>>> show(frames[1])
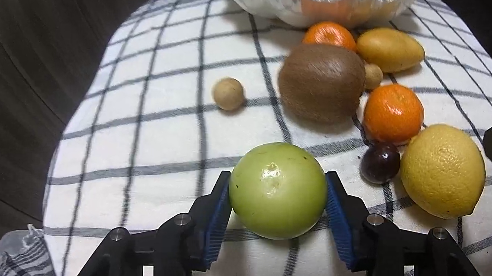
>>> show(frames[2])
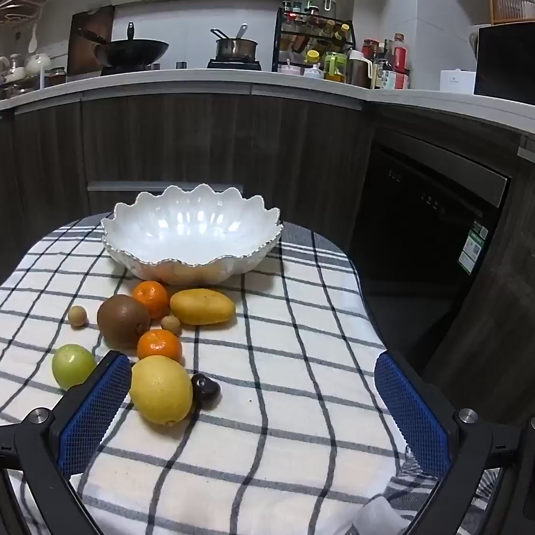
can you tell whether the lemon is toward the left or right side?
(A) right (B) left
B

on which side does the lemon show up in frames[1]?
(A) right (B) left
A

